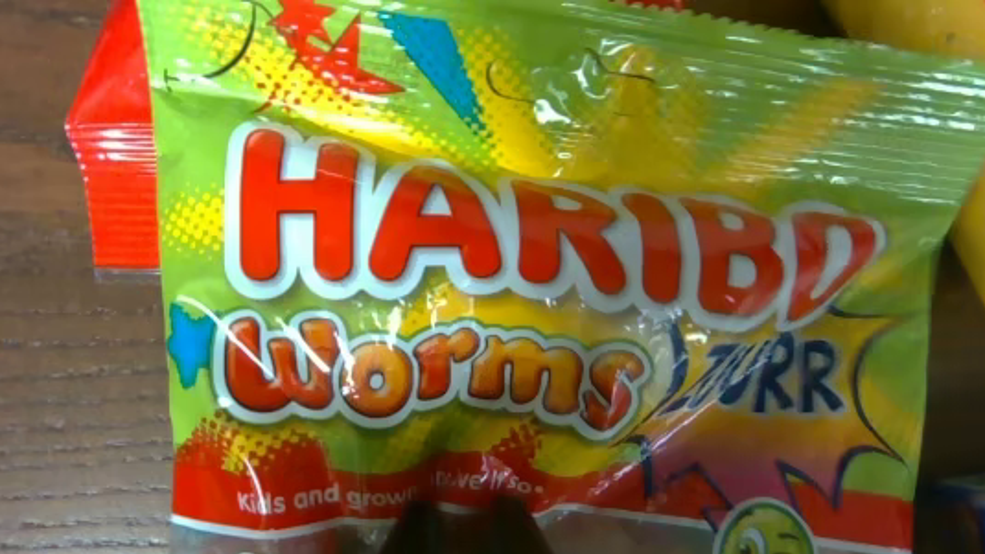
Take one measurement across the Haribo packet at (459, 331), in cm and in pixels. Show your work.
Actual span ~ 12.0 cm
Endpoints: (168, 331), (927, 331)
Span in pixels = 927 - 168 = 759 px
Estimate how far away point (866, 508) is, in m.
0.097
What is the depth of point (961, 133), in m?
0.097
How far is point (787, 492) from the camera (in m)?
0.096
